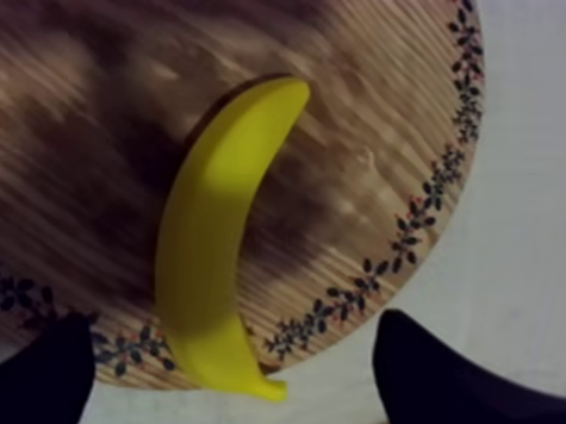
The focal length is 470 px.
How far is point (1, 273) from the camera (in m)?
0.170
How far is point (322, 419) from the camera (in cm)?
26.0
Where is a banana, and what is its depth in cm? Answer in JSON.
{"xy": [215, 256], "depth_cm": 17.1}
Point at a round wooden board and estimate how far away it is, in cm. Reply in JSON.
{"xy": [19, 132], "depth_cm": 16.5}
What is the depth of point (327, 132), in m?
0.212
